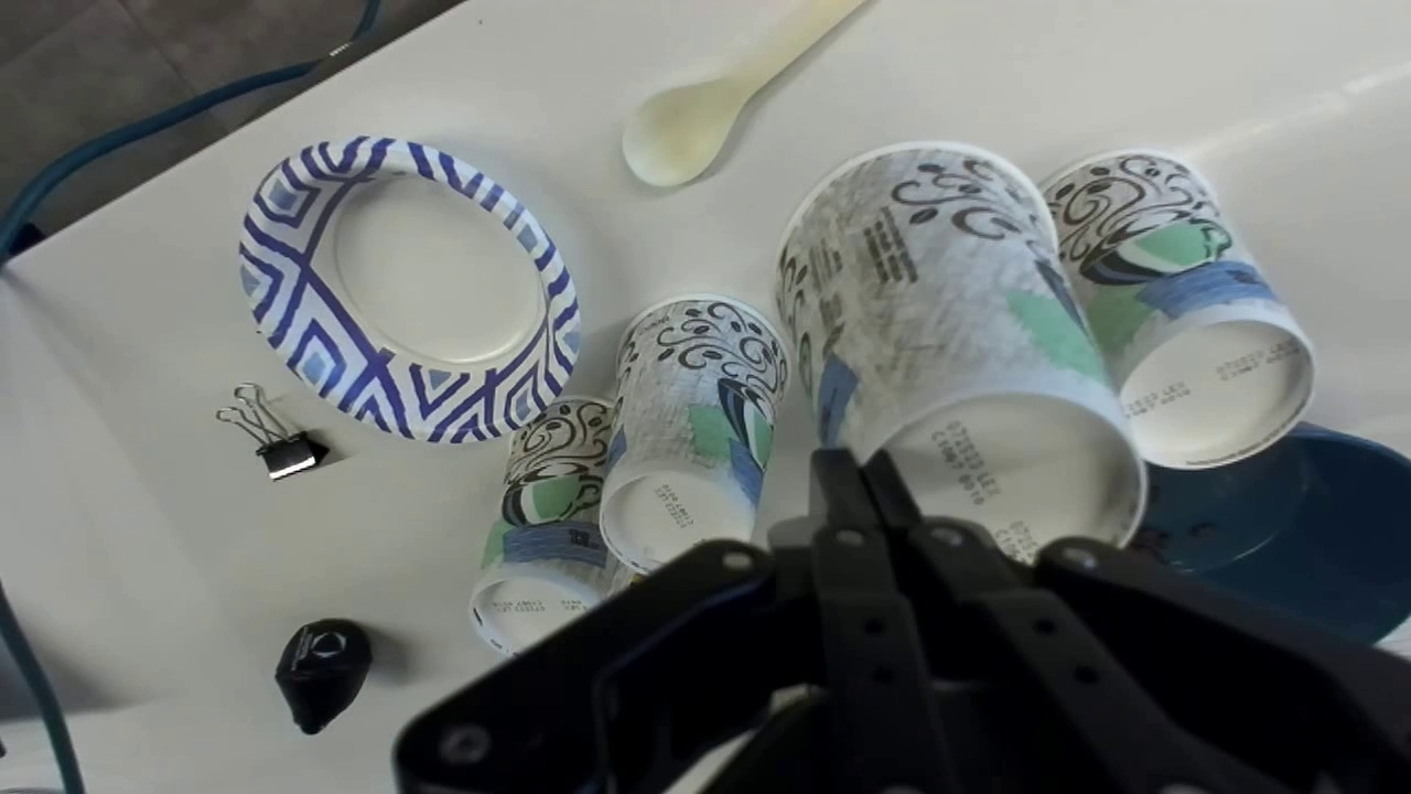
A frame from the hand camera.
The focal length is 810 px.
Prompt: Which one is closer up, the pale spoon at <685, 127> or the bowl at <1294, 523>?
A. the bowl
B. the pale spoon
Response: B

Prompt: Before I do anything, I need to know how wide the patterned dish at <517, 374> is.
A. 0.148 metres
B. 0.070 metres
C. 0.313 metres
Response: A

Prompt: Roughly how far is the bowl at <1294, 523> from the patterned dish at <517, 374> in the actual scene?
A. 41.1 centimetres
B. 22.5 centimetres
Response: A

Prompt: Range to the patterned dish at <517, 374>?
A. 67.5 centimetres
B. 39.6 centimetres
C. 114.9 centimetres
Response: B

